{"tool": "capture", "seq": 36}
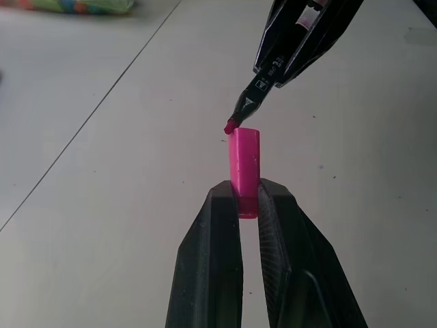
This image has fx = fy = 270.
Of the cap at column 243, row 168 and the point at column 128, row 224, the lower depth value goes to the cap at column 243, row 168.
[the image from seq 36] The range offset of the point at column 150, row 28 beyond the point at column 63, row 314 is 21 centimeters.
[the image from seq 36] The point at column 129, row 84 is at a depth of 26 centimeters.
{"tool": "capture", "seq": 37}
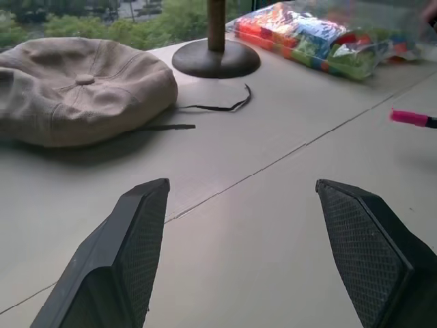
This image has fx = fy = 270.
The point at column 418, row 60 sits 50 centimeters from the camera.
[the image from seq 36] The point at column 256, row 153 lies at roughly 10 centimeters from the camera.
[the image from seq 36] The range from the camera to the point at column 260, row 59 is 13 centimeters.
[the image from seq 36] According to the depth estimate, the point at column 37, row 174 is 19 centimeters from the camera.
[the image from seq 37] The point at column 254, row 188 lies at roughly 25 centimeters from the camera.
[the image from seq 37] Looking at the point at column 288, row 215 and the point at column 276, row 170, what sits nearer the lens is the point at column 288, row 215.
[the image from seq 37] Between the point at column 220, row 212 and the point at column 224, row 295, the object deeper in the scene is the point at column 220, row 212.
